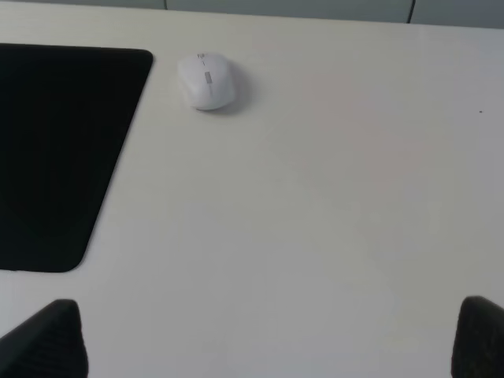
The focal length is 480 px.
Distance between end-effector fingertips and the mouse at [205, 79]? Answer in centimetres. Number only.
43.7
